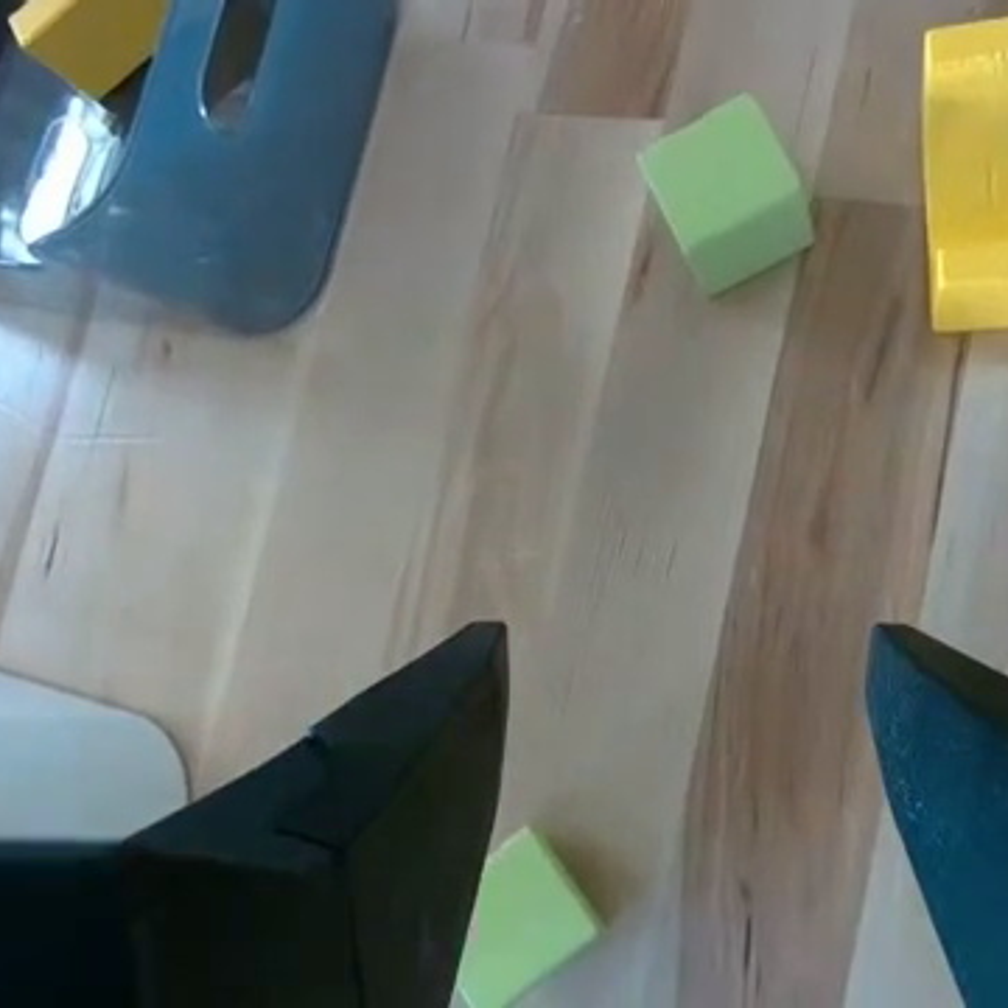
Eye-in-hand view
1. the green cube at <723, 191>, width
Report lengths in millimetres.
32 millimetres.
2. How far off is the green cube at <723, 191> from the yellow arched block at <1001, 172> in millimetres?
65 millimetres.
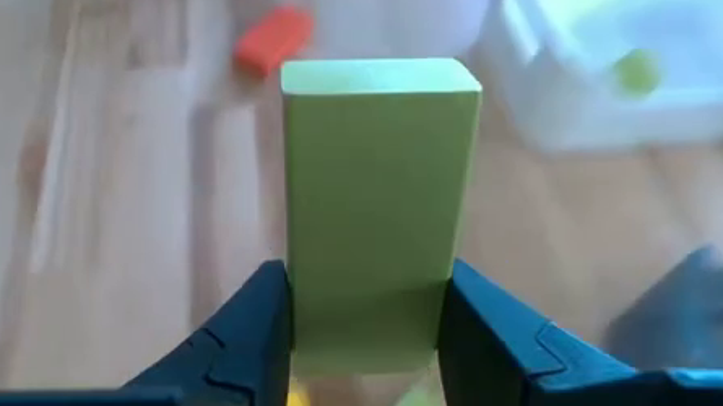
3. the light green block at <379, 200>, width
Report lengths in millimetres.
28 millimetres.
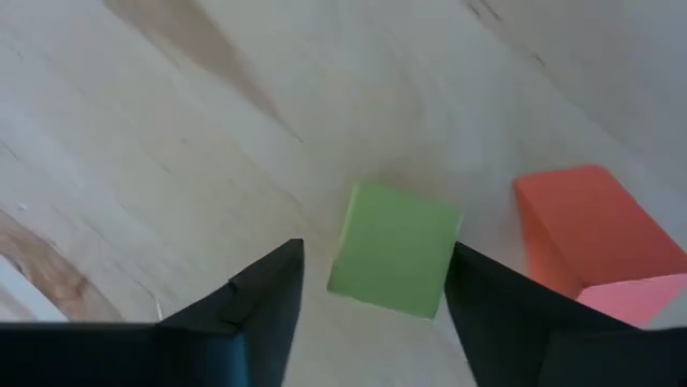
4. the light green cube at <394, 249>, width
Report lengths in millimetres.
29 millimetres.
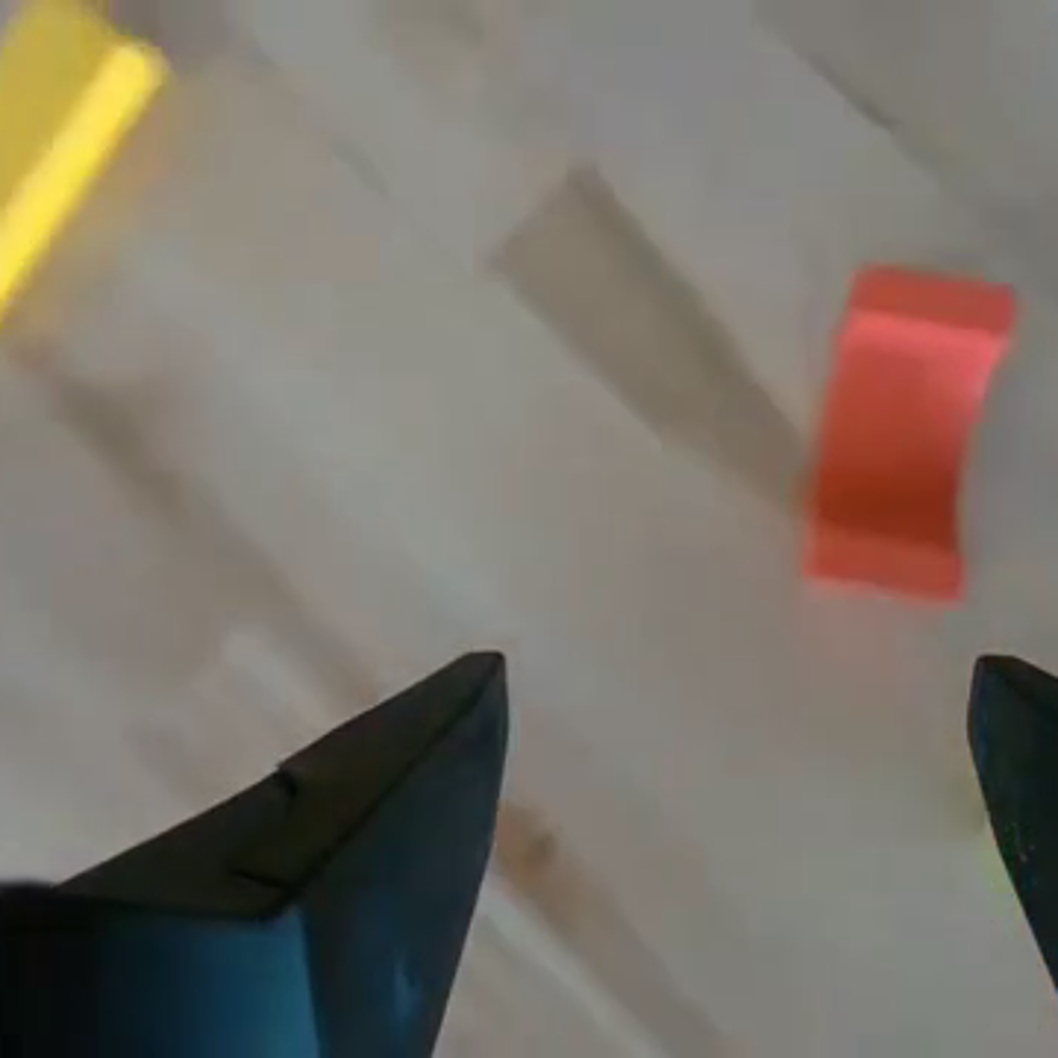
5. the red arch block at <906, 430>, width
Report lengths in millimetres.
32 millimetres.
